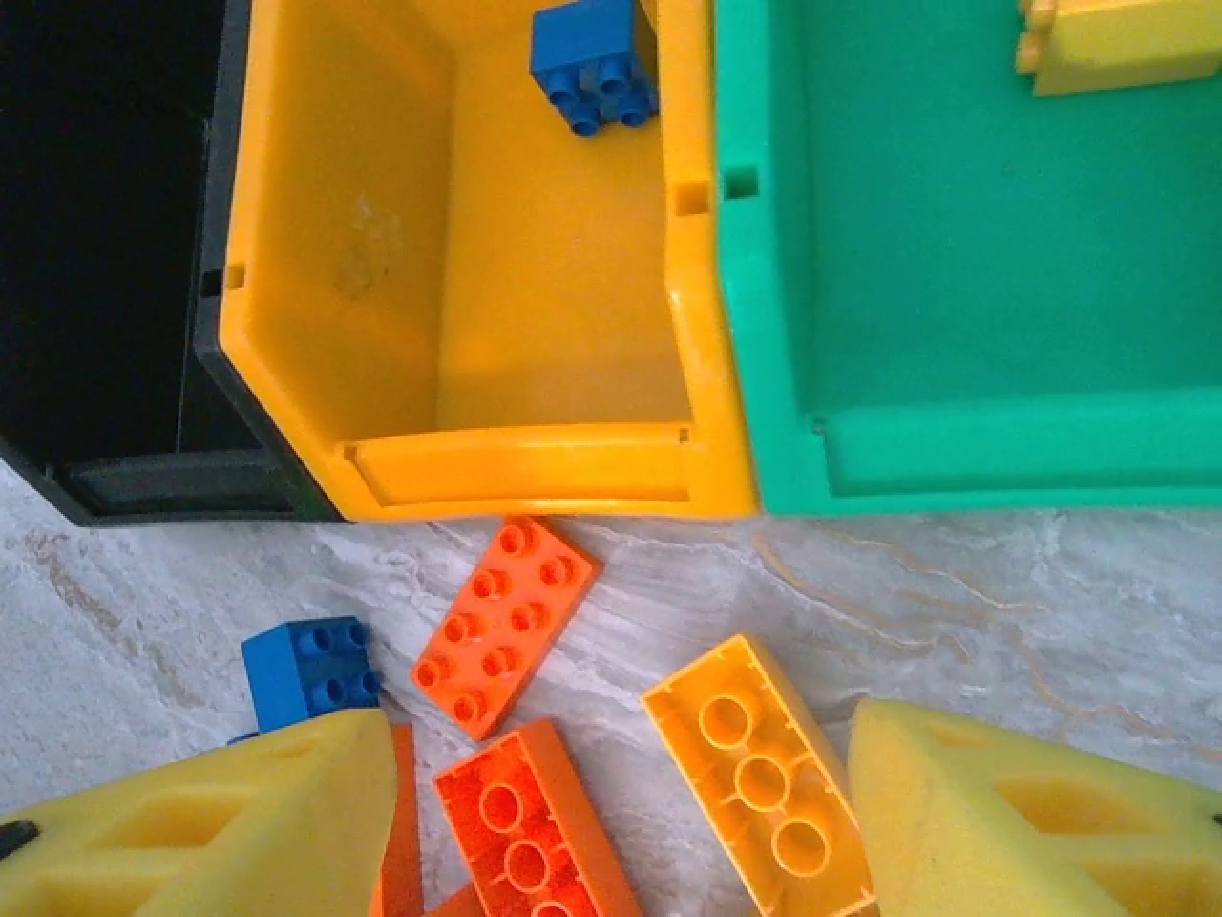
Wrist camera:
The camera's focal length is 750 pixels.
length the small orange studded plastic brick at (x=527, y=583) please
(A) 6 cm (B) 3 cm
(A) 6 cm

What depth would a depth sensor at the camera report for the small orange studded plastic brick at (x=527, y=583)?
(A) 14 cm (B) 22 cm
(B) 22 cm

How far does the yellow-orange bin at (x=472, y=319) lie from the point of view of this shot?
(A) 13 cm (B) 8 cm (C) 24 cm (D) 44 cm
(C) 24 cm

